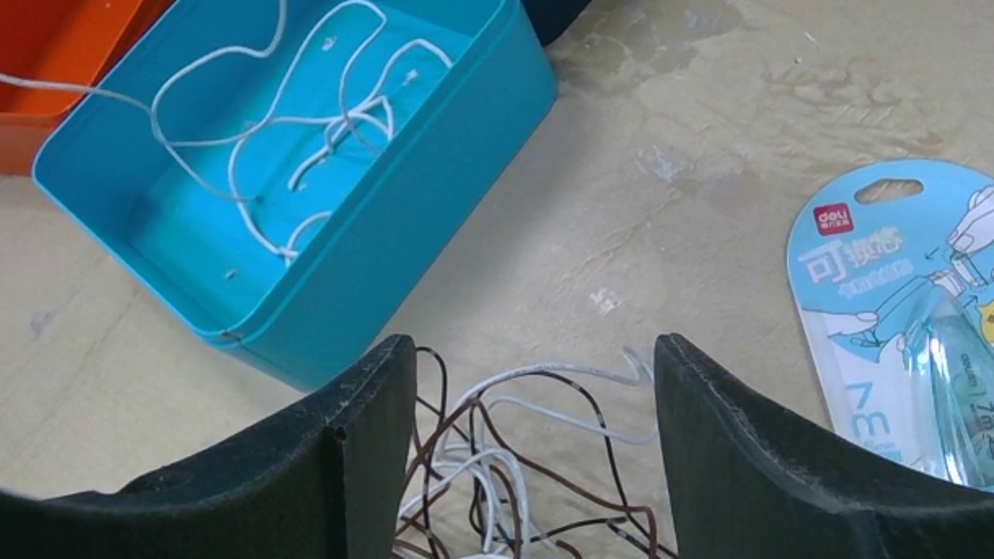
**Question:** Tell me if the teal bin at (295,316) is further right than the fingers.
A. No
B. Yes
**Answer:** A. No

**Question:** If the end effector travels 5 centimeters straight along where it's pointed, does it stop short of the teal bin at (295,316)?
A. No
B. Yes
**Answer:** B. Yes

